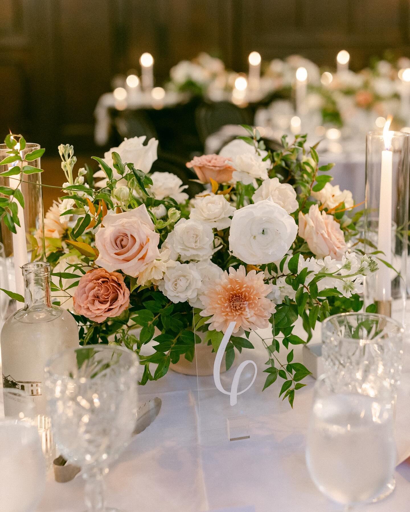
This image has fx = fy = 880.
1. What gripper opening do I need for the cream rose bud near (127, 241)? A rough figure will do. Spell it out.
Three inches
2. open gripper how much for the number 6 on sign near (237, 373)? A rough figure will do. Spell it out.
Two inches
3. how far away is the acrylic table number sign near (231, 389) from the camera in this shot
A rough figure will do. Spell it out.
Thirty-eight inches
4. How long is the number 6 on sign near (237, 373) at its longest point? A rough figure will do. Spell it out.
Four inches
